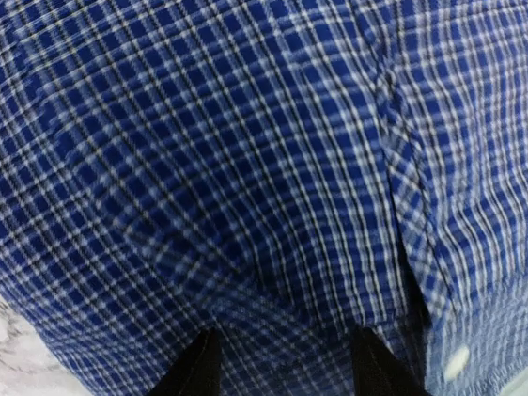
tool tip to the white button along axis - 1.7 centimeters
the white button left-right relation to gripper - right
